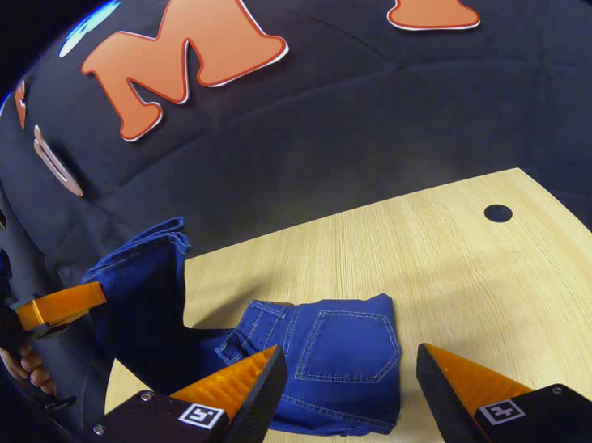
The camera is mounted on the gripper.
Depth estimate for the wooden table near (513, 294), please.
The wooden table near (513, 294) sits about 23.8 centimetres away.
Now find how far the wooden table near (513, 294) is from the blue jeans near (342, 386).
approx 26.1 centimetres
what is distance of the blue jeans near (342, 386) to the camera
Its depth is about 23.6 centimetres.
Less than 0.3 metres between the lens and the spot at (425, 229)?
No.
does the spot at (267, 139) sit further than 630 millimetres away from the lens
No.
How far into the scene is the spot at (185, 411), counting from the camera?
I'd say 6.4 centimetres.
